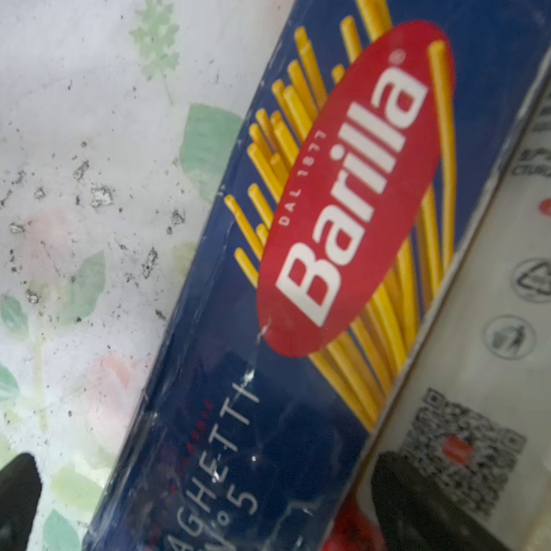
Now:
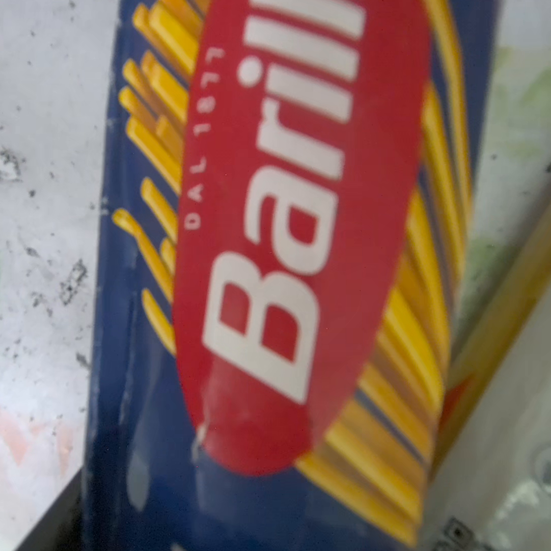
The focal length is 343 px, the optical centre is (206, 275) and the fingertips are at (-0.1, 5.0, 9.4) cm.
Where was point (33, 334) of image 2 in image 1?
[128, 300]
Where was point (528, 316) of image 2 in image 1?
[477, 236]
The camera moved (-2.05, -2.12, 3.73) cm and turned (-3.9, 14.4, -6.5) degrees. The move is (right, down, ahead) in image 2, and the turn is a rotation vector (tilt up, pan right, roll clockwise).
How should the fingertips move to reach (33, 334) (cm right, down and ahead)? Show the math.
In image 1: (128, 300)
Lens distortion: small
With the camera's turn undone = (128, 300) rotated by (3.9, -14.4, 6.5) degrees = (29, 263)
Parallax in y = 263 - 334 = -71 px
Pixels from centre = 263 - 275 = -12 px
Depth = (focal length × move down - pixels from centre × move ahead) / parallax = (343 × (-2.12) - (-12) × 3.73) / (-71) = (-727.16 - (-44.76)) / (-71) = -682.4 / (-71) = 9.6 cm
Right of the camera ≈ -4.8 cm
Down from the camera ≈ 1.5 cm
Offset = (right, down, depth) - fingertips = (-4.8, 1.5, 9.6) - (-0.1, 5.0, 9.4) = (-4.7, -3.5, 0.2) cm
Between the fingers? no
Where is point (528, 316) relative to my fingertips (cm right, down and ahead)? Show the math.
In image 1: (477, 236)
Lens distortion: small
With the camera's turn undone = (477, 236) rotated by (3.9, -14.4, 6.5) degrees = (363, 242)
Parallax in x = 363 - 528 = -165 px
Pixels from centre = 363 - 206 = 157 px
Depth = (focal length × move right - pixels from centre × move ahead) / parallax = (343 × (-2.05) - 157 × 3.73) / (-165) = (-703.15 - 585.61) / (-165) = -1288.76 / (-165) = 7.8 cm
Right of the camera = (x - centre x) × depth / focal length = (528 - 206) × 7.8 / 343 = 7.3 cm
Down from the camera = (y - centre y) × depth / focal length = (316 - 275) × 7.8 / 343 = 0.9 cm
Offset = (right, down, depth) - fingertips = (7.3, 0.9, 7.8) - (-0.1, 5.0, 9.4) = (7.4, -4.1, -1.6) cm
Between the fingers? no
